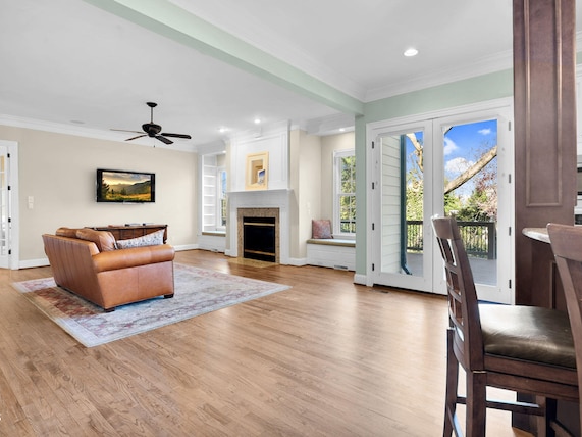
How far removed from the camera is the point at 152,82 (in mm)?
4394

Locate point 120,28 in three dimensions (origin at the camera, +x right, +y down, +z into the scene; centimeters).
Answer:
(-162, -181, 310)

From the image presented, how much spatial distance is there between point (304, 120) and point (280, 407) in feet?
18.0

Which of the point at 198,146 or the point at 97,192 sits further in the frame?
the point at 198,146

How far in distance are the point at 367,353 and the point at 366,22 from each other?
2.90m

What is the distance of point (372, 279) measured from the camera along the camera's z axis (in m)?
4.70

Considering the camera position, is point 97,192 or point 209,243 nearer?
point 97,192

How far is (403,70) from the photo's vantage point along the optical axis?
404 cm

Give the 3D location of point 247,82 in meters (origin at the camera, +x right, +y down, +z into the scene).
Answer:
(-0.59, -1.83, 4.36)

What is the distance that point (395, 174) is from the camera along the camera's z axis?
4683mm

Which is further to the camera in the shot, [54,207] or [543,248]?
[54,207]

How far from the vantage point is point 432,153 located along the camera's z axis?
13.5 feet

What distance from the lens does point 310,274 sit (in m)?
5.63

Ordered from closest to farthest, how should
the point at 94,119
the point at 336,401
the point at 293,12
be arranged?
the point at 336,401 → the point at 293,12 → the point at 94,119

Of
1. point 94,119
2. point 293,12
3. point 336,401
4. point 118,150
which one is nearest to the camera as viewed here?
point 336,401

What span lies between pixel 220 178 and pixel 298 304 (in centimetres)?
624

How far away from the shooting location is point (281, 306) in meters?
3.71

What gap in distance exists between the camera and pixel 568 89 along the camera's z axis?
1.56 m

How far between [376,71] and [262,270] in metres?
3.77

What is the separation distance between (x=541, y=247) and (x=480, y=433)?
3.31ft

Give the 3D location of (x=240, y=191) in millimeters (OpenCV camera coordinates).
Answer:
(-1148, -611, 7326)

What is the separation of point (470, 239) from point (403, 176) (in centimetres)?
215

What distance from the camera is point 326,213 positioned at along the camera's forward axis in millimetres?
6978
